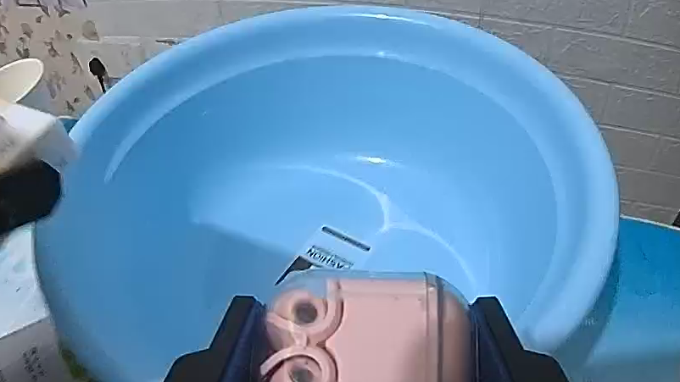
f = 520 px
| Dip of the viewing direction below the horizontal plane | 47 degrees |
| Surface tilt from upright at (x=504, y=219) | 23 degrees |
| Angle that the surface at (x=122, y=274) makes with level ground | 69 degrees |
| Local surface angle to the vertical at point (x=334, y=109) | 27 degrees |
